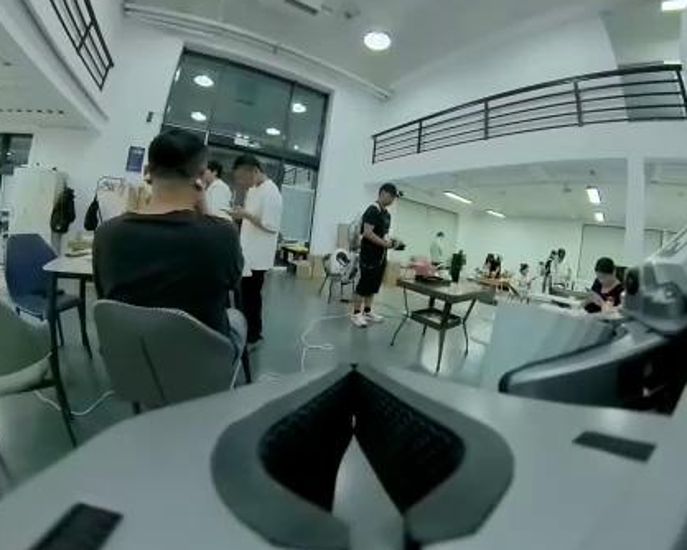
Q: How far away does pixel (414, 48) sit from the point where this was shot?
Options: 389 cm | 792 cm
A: 389 cm
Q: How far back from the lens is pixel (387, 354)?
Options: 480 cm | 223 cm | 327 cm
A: 223 cm
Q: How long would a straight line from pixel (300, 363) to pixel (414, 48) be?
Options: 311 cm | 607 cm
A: 607 cm
